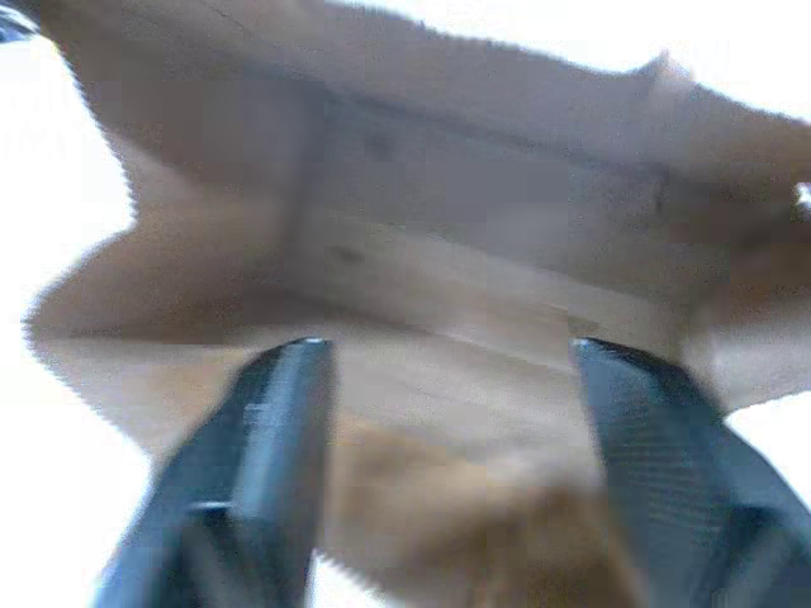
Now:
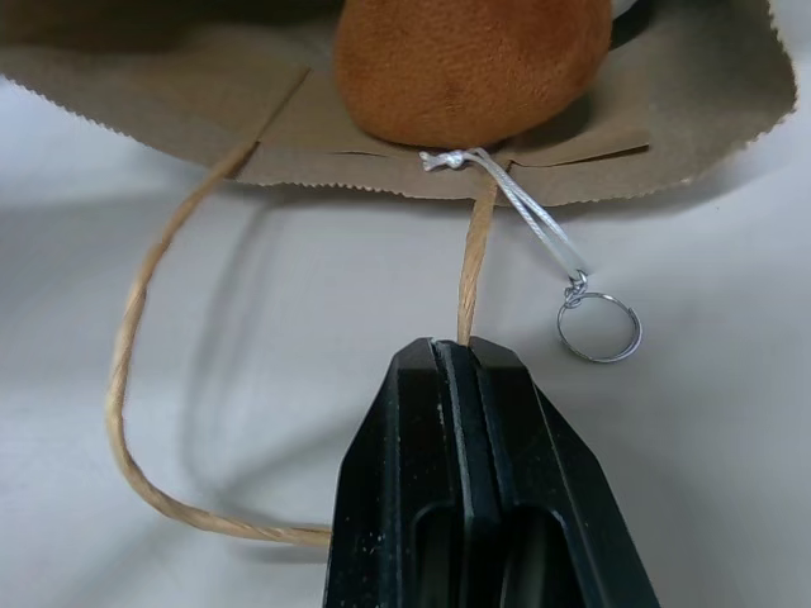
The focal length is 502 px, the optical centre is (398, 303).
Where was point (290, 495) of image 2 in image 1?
out of view
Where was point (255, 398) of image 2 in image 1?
out of view
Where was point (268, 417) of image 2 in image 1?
out of view
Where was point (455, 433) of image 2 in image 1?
on the gripper
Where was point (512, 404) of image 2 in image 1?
on the gripper
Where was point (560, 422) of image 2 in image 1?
on the gripper
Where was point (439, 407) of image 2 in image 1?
on the gripper
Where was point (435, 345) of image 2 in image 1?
on the gripper
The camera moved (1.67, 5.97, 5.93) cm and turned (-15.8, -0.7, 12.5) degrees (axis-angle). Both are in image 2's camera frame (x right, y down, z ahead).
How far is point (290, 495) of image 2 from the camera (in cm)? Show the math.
Match in image 1: out of view, so can't triangulate
Depth by eye ≈ 9.7 cm
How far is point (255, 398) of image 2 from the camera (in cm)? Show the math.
Match in image 1: out of view, so can't triangulate
Depth by eye ≈ 11.2 cm
